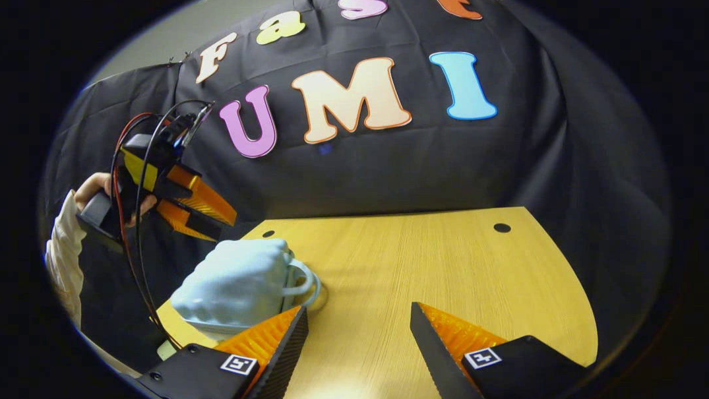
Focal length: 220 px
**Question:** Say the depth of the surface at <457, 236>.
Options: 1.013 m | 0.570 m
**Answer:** 0.570 m

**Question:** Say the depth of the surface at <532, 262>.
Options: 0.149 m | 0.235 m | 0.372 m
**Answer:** 0.372 m

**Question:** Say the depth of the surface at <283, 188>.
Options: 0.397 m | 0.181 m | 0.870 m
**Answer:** 0.870 m

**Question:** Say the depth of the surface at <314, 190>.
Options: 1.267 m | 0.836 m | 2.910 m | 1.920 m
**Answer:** 0.836 m

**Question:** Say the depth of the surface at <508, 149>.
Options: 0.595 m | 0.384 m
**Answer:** 0.595 m

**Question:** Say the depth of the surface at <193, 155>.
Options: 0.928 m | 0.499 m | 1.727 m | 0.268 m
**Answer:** 0.928 m

